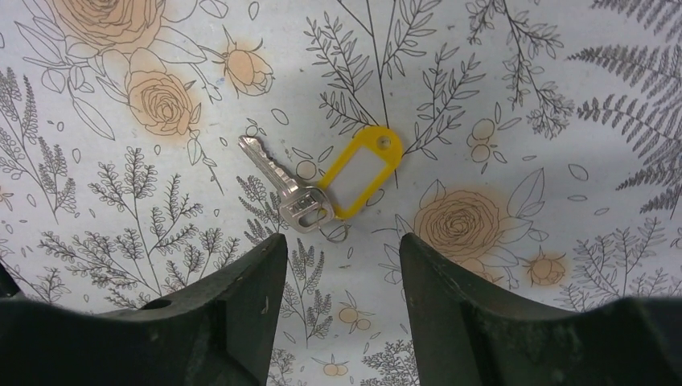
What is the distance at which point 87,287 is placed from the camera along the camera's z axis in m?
0.19

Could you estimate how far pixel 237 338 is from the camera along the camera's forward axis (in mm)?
81

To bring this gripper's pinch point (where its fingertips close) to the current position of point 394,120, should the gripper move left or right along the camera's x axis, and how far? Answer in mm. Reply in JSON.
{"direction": "right", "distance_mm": 22}

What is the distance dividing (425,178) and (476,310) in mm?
94

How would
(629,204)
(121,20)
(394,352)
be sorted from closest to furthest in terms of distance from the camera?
1. (121,20)
2. (629,204)
3. (394,352)

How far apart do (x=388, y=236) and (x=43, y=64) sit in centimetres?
16.0

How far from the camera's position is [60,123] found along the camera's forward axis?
0.14 metres

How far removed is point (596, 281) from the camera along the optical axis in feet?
0.59

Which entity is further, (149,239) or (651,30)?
(149,239)

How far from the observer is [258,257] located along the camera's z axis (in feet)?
0.36

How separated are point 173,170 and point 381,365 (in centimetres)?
16.3

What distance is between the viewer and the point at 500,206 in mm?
162

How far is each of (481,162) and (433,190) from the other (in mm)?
24

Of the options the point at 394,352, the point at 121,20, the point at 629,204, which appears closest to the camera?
the point at 121,20

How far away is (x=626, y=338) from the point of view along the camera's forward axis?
0.108 ft

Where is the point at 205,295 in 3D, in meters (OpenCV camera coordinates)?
(-0.033, 0.023, 0.081)

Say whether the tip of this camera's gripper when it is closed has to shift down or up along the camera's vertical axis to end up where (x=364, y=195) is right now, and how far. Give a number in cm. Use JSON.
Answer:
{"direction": "up", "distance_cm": 1.9}

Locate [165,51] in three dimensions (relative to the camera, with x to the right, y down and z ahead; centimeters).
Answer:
(-6.9, -5.6, 13.2)

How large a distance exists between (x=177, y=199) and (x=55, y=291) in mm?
98

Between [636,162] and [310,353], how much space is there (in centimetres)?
19.3

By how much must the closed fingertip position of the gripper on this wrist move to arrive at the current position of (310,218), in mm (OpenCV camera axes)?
(-15, -8, 15)

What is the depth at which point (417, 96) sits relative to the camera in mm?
139

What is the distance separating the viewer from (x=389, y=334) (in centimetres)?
20.1

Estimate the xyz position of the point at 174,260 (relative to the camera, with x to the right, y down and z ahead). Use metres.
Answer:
(-0.087, 0.033, 0.178)

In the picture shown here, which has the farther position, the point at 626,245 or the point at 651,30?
the point at 626,245

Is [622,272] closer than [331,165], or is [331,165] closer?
[331,165]

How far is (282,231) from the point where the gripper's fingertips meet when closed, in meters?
0.04
